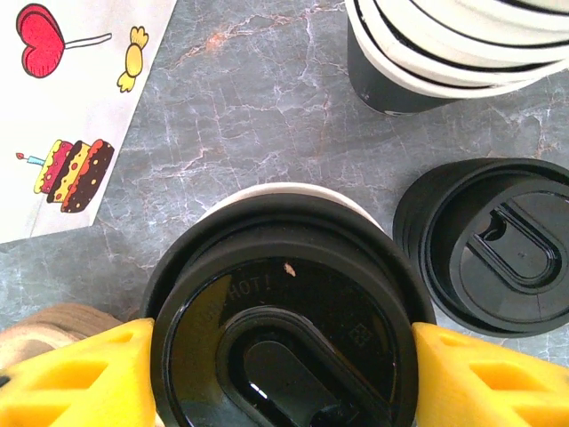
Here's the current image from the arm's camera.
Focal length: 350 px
**Question:** Does the camera see the spot at pixel (143, 162) from a shorter distance than the spot at pixel (86, 314)? (yes/no)
**Answer:** no

**Question:** Report the depth value at the spot at pixel (406, 247). Roughly is fine. Say it as you would aloud.
**Answer:** one hundred ninety-two millimetres

**Question:** What depth would a depth sensor at the camera report for the spot at pixel (115, 113)? Roughly is fine. Say it as you would aloud.
**Answer:** two hundred sixteen millimetres

**Question:** What's the distance to the spot at pixel (510, 56) from the camera position? Roughly is fine. Say it as you would aloud.
**Answer:** eighty-seven millimetres

**Question:** Estimate depth: the spot at pixel (186, 328). Roughly is fine. Say it as you would aloud.
**Answer:** eighty-five millimetres

